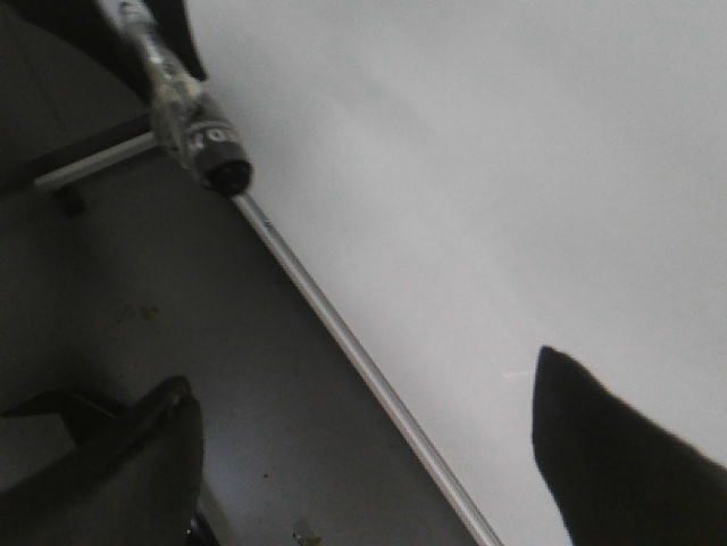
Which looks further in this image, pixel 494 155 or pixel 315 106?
pixel 315 106

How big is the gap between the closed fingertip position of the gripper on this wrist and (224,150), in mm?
106

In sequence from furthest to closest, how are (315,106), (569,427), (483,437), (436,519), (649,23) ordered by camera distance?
(436,519), (315,106), (483,437), (649,23), (569,427)

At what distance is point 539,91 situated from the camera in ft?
1.033

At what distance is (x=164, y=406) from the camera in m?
0.096

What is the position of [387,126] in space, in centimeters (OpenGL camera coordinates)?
(1.9, 9.0, -37.9)

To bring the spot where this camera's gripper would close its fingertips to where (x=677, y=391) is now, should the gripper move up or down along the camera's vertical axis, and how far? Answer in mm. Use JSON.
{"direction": "down", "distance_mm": 37}

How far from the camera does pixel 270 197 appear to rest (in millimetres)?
461

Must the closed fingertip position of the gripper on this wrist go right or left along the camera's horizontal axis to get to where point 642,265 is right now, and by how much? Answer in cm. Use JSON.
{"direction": "right", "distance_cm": 14.5}

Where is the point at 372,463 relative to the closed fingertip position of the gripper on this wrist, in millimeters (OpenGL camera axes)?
(18, -329, -880)

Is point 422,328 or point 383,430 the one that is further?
point 383,430

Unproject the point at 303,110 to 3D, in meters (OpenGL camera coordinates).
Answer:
(-0.042, 0.112, -0.422)

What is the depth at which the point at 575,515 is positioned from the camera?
98mm

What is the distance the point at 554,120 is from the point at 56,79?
1.249m

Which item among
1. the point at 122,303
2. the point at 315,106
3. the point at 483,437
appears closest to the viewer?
the point at 483,437

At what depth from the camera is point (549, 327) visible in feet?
1.090

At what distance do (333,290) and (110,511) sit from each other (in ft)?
1.177

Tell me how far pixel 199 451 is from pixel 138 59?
168mm

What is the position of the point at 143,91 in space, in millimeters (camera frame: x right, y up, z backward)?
(-87, 68, -227)

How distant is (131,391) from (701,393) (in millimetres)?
936

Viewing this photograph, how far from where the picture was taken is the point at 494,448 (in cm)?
36.7

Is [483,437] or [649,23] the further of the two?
[483,437]

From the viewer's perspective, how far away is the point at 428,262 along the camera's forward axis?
1.235 feet

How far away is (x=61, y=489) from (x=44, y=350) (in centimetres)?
107.8

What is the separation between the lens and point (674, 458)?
0.077m

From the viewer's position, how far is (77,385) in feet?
3.079

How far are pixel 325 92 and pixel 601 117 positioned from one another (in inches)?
7.60
